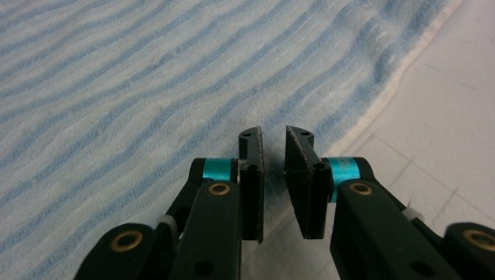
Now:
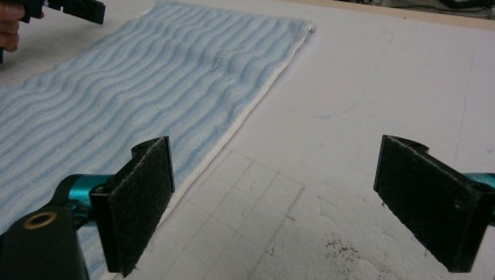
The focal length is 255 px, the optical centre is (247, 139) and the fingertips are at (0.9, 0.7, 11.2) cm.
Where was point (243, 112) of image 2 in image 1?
[400, 67]
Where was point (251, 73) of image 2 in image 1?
[405, 3]
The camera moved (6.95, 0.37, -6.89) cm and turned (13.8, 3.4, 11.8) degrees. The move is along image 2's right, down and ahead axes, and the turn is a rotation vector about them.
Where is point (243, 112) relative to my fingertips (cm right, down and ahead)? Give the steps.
Same point in image 1: (400, 67)
Lens distortion: small
Corrected for the turn = (400, 67) rotated by (-13.8, -3.4, -11.8) degrees = (363, 105)
Parallax in x = 363 - 243 = 120 px
Pixels from centre = 363 - 247 = 116 px
Depth = (focal length * move right - pixels from centre * move ahead) / parallax = (255 * 6.95 - 116 * (-6.89)) / 120 = (1772.25 - (-799.24)) / 120 = 2571.49 / 120 = 21.4 cm
Right of the camera = (x - centre x) * depth / focal length = (243 - 247) * 21.4 / 255 = -0.3 cm
Down from the camera = (y - centre y) * depth / focal length = (112 - 139) * 21.4 / 255 = -2.3 cm
Offset = (right, down, depth) - fingertips = (-0.3, -2.3, 21.4) - (0.9, 0.7, 11.2) = (-1.2, -3.0, 10.2) cm
Between the fingers? no
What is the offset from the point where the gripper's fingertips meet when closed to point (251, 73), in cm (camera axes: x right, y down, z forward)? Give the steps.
Same point in image 1: (405, 3)
Lens distortion: small
Corrected for the turn = (405, 3) rotated by (-13.8, -3.4, -11.8) degrees = (350, 53)
Parallax in x = 350 - 251 = 99 px
Pixels from centre = 350 - 247 = 103 px
Depth = (focal length * move right - pixels from centre * move ahead) / parallax = (255 * 6.95 - 103 * (-6.89)) / 99 = (1772.25 - (-709.67)) / 99 = 2481.92 / 99 = 25.1 cm
Right of the camera = (x - centre x) * depth / focal length = (251 - 247) * 25.1 / 255 = 0.4 cm
Down from the camera = (y - centre y) * depth / focal length = (73 - 139) * 25.1 / 255 = -6.5 cm
Offset = (right, down, depth) - fingertips = (0.4, -6.5, 25.1) - (0.9, 0.7, 11.2) = (-0.5, -7.2, 13.9) cm
Between the fingers? no
